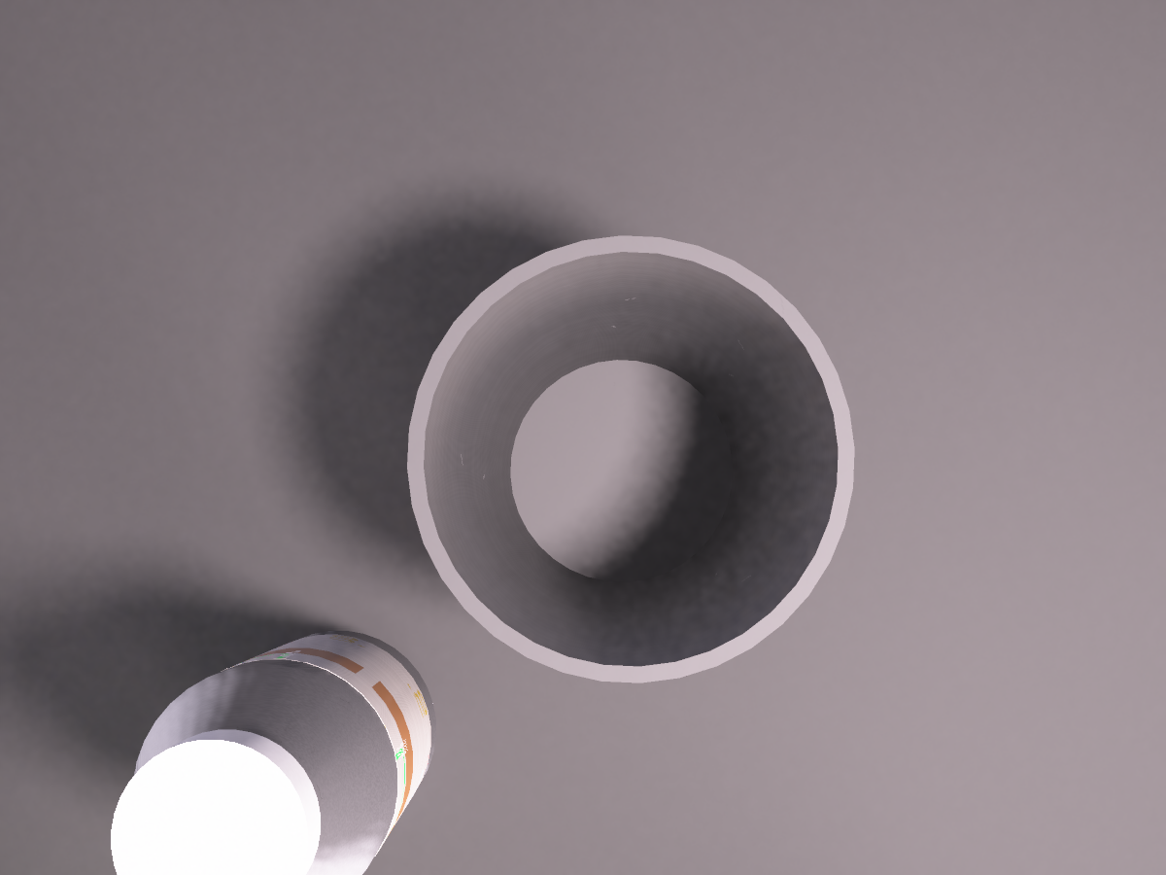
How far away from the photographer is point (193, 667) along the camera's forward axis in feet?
1.361

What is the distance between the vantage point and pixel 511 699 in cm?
41.4

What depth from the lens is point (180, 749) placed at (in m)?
0.273

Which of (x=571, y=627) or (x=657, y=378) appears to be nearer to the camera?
(x=571, y=627)

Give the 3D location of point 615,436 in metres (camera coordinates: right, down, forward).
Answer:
(0.007, 0.000, 0.413)

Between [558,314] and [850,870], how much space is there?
0.150 m

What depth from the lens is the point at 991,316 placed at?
418mm

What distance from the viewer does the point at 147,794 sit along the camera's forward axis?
27.3cm

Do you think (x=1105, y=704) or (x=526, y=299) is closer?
(x=526, y=299)

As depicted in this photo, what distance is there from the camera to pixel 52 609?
0.416 meters

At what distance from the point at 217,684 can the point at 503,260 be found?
0.144 metres

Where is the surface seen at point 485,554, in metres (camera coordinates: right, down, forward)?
(-0.019, 0.023, 0.356)

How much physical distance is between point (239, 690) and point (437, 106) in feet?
0.551

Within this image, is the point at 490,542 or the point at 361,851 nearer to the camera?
the point at 361,851

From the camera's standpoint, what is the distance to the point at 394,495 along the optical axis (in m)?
0.417

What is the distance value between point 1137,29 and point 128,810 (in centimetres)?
29.2

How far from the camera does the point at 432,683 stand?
16.32 inches

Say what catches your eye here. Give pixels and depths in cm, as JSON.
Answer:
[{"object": "bottle", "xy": [280, 764], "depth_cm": 27.5}]
